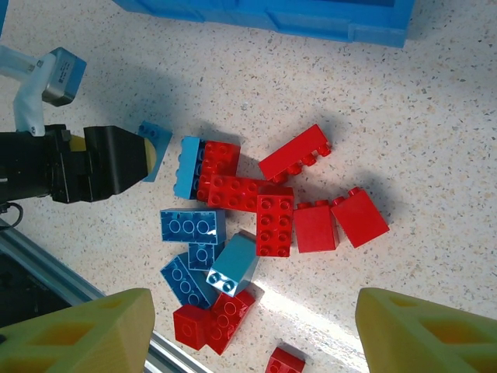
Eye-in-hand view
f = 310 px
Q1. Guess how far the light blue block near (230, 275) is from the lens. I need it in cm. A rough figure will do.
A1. About 29 centimeters.

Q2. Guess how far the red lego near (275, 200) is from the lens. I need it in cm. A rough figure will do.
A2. About 26 centimeters.

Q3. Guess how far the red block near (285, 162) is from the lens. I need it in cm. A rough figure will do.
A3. About 27 centimeters.

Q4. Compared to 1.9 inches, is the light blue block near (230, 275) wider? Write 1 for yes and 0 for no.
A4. 0

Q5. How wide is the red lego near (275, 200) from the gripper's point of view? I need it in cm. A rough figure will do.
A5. About 3 centimeters.

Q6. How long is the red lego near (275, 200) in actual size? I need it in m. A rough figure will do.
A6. About 0.06 meters.

